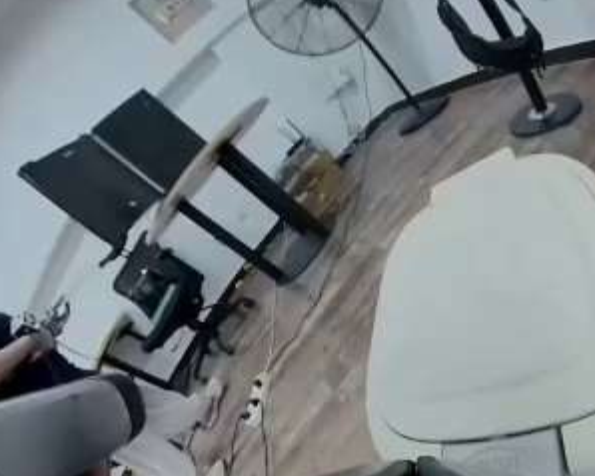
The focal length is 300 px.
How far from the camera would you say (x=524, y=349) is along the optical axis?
0.420 ft

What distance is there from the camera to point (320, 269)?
5.527 ft

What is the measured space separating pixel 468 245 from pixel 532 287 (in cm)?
8.0

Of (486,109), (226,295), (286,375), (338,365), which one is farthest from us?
(226,295)

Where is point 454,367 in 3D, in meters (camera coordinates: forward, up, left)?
(0.159, -0.079, -0.095)

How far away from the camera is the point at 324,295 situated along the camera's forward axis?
143.3 centimetres

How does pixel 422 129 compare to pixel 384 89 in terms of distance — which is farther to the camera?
pixel 384 89

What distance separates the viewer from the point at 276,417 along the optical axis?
3.661ft

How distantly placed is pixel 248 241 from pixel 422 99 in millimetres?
2022

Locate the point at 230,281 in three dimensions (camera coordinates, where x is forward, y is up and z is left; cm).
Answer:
(306.6, -40.1, 65.6)

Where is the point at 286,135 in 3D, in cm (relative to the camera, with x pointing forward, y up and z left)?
(292.9, 94.5, 12.4)

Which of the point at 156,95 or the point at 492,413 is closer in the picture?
the point at 492,413

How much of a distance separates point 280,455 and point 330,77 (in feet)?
10.065

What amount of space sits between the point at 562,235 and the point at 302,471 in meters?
1.002

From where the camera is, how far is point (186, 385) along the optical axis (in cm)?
256.7

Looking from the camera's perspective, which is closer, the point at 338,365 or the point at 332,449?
the point at 332,449

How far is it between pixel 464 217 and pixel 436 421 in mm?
188

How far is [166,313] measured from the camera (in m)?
1.958

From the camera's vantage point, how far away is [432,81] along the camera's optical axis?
2216 millimetres

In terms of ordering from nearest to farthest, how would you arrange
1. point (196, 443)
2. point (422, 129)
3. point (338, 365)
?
point (338, 365) → point (196, 443) → point (422, 129)

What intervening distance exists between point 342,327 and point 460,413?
1.022 metres

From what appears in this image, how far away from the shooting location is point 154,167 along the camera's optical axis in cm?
158.6

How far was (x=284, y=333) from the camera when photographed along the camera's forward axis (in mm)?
1531
